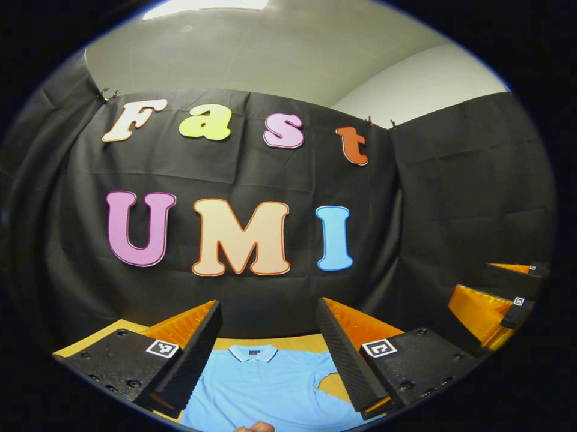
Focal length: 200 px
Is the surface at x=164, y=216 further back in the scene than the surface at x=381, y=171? No.
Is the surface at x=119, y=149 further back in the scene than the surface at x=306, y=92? No.
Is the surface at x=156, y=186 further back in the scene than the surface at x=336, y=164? No.
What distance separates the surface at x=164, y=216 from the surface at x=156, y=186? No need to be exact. In the real scene, the surface at x=164, y=216 and the surface at x=156, y=186 are separated by 0.15 metres, point to point.
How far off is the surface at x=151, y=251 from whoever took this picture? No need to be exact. The surface at x=151, y=251 appears at a camera distance of 0.52 metres.
